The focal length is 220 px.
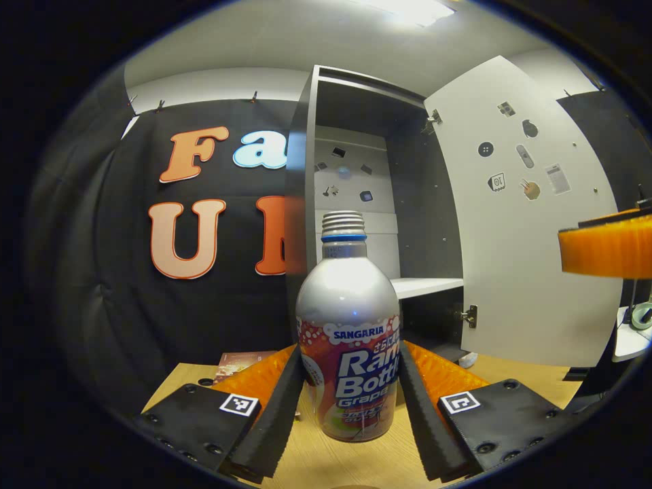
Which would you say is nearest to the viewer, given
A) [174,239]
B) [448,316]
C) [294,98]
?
[448,316]

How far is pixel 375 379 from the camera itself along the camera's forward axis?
96 mm

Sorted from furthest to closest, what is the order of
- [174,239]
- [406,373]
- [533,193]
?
1. [174,239]
2. [533,193]
3. [406,373]

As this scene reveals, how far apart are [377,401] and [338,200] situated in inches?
24.81

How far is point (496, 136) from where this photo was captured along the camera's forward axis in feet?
0.97

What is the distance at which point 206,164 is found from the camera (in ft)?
2.36

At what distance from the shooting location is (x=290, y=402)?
8.4cm

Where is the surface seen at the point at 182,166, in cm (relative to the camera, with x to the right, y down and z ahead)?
(-58.8, -34.9, 68.7)

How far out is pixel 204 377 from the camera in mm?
494

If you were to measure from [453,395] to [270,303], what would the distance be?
28.02 inches

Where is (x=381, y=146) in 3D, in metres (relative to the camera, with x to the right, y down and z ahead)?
(0.201, -0.432, 0.751)

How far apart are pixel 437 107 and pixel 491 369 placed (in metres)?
0.88

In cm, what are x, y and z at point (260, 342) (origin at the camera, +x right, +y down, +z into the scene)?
(-24.0, 38.4, 67.7)

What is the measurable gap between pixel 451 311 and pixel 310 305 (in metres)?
0.49

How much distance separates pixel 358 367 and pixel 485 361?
2.227 feet

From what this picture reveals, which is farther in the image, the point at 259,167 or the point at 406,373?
the point at 259,167

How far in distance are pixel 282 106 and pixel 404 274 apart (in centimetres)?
101.5

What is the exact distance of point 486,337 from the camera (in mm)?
331

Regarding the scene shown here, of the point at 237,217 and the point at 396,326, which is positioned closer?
the point at 396,326

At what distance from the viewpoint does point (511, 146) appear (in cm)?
26.7

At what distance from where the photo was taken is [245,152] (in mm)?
777

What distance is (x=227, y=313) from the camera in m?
0.66

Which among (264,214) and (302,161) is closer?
(302,161)
